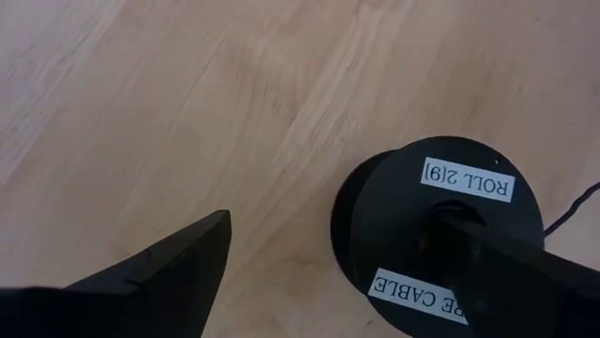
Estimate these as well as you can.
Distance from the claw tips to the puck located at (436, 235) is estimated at 35 millimetres.
